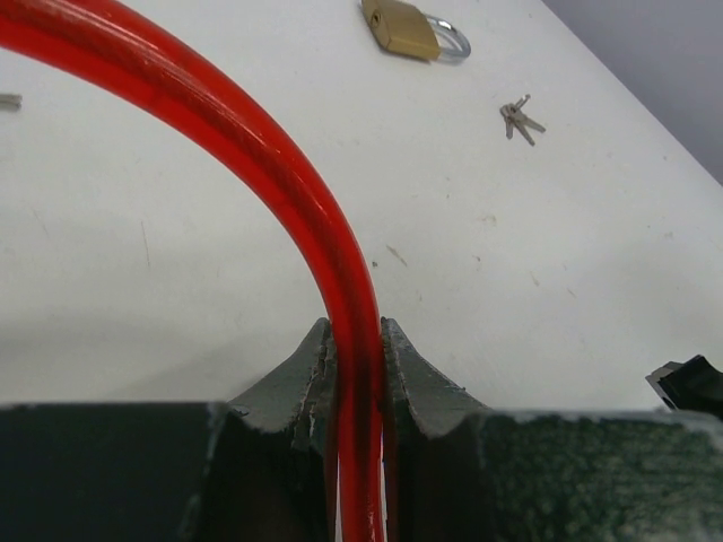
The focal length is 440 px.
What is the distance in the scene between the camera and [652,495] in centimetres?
3.0

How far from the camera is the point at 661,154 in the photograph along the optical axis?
48.5 centimetres

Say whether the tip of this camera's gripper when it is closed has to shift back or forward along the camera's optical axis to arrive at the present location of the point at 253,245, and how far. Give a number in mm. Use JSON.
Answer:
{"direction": "forward", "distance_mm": 56}

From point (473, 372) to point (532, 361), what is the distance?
4.2 centimetres

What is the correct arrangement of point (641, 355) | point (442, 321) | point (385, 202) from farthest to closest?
point (641, 355) > point (385, 202) > point (442, 321)

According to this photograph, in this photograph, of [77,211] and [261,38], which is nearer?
[77,211]

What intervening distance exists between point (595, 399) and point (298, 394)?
0.722 ft

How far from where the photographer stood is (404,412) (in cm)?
7.2

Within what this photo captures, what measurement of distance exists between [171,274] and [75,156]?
2.79 inches

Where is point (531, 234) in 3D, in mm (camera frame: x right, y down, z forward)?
(116, -28, 302)

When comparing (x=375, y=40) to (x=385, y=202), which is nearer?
(x=385, y=202)

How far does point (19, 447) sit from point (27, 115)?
218 mm

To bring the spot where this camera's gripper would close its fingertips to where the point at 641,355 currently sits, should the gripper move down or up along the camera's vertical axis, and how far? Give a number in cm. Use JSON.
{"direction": "down", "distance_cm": 3.3}

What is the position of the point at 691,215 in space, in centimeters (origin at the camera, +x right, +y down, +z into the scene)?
(32.5, -6.0, 43.1)

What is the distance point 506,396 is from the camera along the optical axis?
0.721 ft

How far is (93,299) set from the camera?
0.165 m

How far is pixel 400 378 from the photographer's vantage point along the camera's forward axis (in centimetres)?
9.2

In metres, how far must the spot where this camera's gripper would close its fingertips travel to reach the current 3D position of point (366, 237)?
0.096

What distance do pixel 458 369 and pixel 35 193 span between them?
7.85 inches

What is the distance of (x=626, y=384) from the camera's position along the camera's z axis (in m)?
0.261

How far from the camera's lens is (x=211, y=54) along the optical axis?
264 millimetres

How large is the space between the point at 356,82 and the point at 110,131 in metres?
0.170

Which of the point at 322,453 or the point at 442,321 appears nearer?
the point at 322,453

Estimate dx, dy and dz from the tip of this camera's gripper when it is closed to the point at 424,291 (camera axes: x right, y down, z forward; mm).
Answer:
(33, -9, 85)

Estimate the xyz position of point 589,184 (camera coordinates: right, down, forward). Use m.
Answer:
(0.194, -0.078, 0.376)

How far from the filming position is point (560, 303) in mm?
276

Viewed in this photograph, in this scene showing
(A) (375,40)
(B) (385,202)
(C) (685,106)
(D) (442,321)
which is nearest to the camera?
(D) (442,321)
